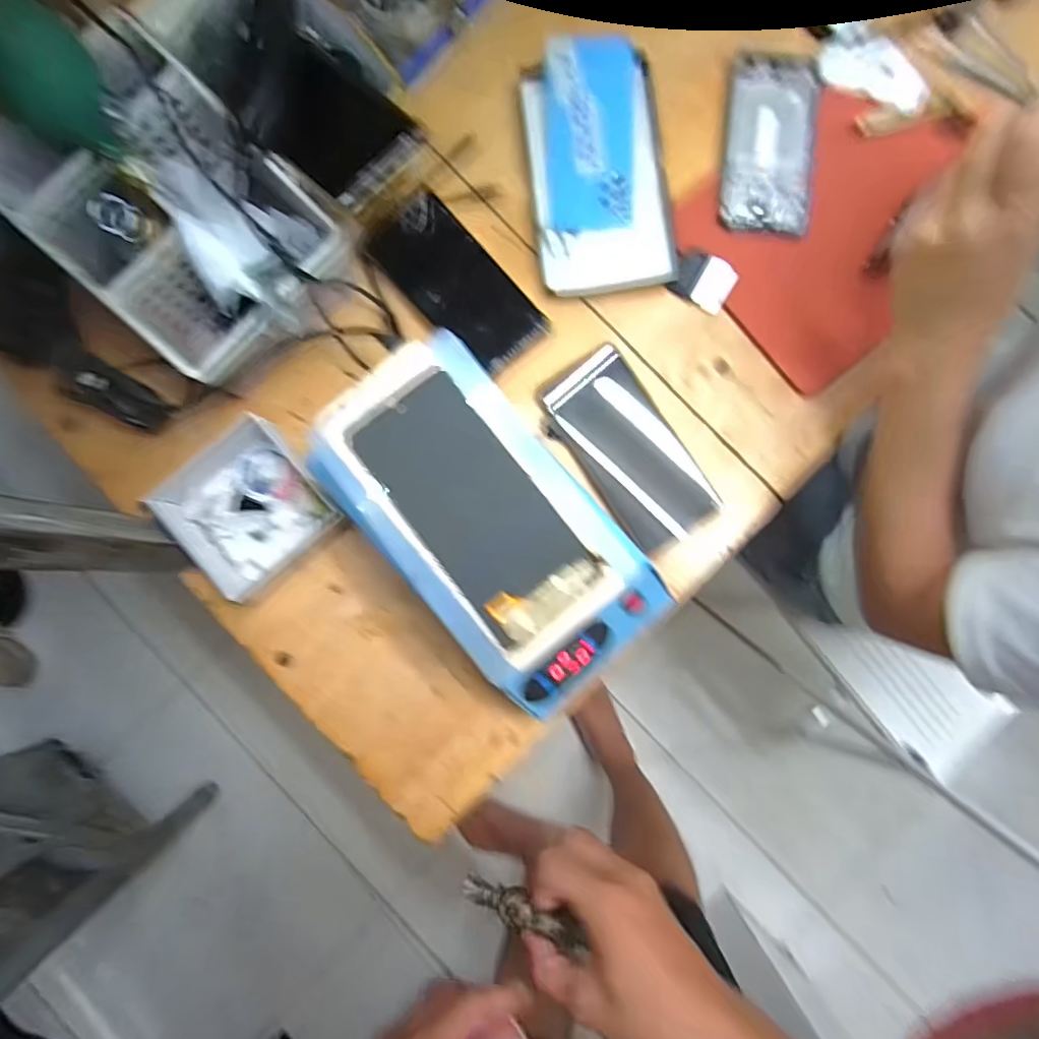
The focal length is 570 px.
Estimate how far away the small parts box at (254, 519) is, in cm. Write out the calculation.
Opposite edges: (185, 556), (299, 464)
Real span ≈ 11.5 cm
Span in pixels = √((299 − 185)² + (556 − 464)²) = 146 px
Depth = focal length × real span ÷ span in pixels = 570 × 11.5 ÷ 146 = 44.9 cm
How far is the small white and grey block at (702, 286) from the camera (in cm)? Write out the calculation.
Opposite edges: (678, 256), (734, 288)
Real span ≈ 5.4 cm
Span in pixels = √((734 − 678)² + (288 − 256)²) = 64 px
Depth = focal length × real span ÷ span in pixels = 570 × 5.4 ÷ 64 = 48.1 cm
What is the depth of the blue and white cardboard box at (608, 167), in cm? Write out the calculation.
Opposite edges: (575, 36), (613, 293)
Real span ≈ 21.4 cm
Span in pixels = √((613 − 575)² + (293 − 36)²) = 260 px
Depth = focal length × real span ÷ span in pixels = 570 × 21.4 ÷ 260 = 46.9 cm
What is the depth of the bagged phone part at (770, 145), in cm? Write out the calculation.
Opposite edges: (779, 54), (762, 234)
Real span ≈ 15.0 cm
Span in pixels = √((779 − 762)² + (234 − 54)²) = 181 px
Depth = focal length × real span ÷ span in pixels = 570 × 15.0 ÷ 181 = 47.2 cm
